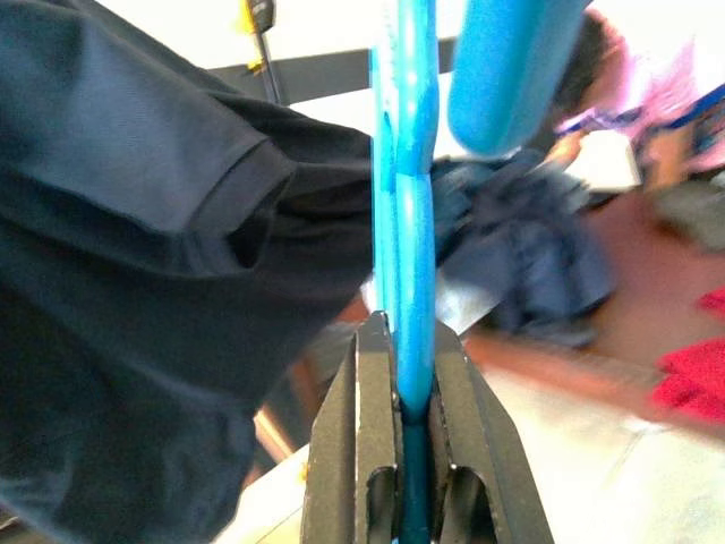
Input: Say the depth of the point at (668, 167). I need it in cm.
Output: Roughly 91.1 centimetres.
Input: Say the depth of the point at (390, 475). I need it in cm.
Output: Roughly 6.3 centimetres.
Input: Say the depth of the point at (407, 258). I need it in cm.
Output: Roughly 7.3 centimetres.
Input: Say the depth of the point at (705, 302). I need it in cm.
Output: Roughly 56.9 centimetres.
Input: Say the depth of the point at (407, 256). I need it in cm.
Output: Roughly 7.3 centimetres.
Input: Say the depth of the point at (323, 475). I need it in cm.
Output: Roughly 6.6 centimetres.
